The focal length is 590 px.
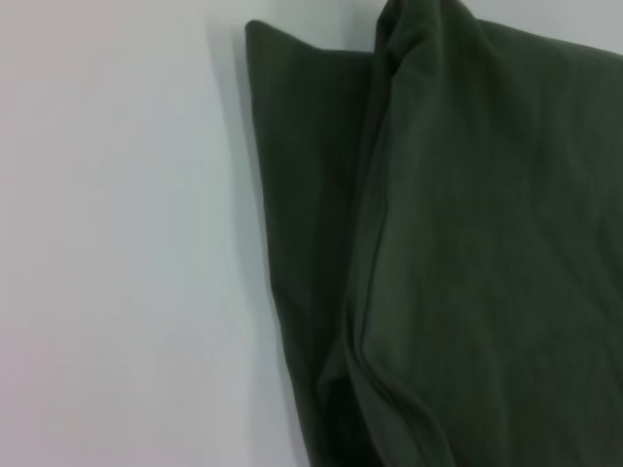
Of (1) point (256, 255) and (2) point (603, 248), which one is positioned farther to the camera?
(2) point (603, 248)

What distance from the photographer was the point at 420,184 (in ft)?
0.720

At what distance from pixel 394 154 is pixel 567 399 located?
11.3 cm

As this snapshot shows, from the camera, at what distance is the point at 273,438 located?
18.8cm

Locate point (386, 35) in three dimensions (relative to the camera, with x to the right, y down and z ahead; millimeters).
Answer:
(32, -79, 233)

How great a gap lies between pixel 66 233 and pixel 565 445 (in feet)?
0.619

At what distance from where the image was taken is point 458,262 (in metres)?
0.226

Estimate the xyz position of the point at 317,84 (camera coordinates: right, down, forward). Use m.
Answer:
(0.005, -0.059, 0.230)

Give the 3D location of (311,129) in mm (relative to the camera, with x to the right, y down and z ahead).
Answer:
(2, -40, 223)

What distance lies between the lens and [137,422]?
0.176 metres

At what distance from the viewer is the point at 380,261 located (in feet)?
0.673

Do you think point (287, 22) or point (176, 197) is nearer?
point (176, 197)

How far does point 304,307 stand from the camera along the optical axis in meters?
0.202

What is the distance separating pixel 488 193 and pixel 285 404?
11.7cm

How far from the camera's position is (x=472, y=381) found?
21.2cm

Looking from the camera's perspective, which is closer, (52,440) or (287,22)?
(52,440)

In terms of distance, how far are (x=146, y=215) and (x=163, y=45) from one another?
0.068 meters

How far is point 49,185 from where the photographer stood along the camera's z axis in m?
0.191

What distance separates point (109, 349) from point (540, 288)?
0.537 ft

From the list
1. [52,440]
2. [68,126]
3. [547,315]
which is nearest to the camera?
[52,440]

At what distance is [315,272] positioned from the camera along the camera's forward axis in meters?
0.207

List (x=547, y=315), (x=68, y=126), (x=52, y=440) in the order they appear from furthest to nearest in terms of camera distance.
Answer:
(x=547, y=315), (x=68, y=126), (x=52, y=440)

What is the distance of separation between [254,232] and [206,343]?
0.140ft
